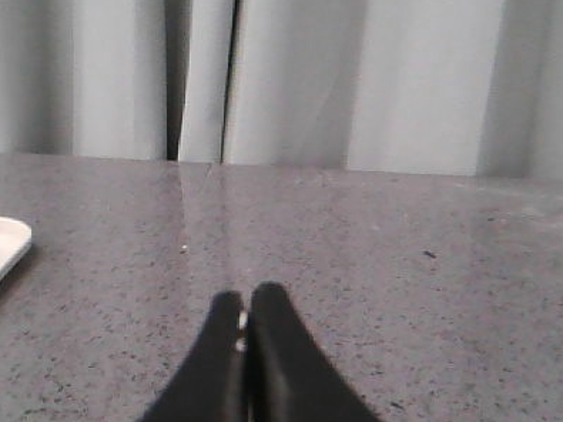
Camera-to-pixel (x=47, y=379) range? Reply in plain English.
Answer: Looking through the camera, pixel (x=47, y=379) is about 318 millimetres away.
Camera-to-pixel (x=26, y=12) range? Reply in plain English.
Answer: Looking through the camera, pixel (x=26, y=12) is about 632 millimetres away.
Camera-to-pixel (x=549, y=166) range? Reply in plain English.
Answer: Looking through the camera, pixel (x=549, y=166) is about 704 millimetres away.
Camera-to-pixel (x=412, y=116) range? Reply in plain English.
Answer: Looking through the camera, pixel (x=412, y=116) is about 667 millimetres away.
Camera-to-pixel (x=280, y=60) range? Reply in plain English.
Answer: Looking through the camera, pixel (x=280, y=60) is about 630 millimetres away.
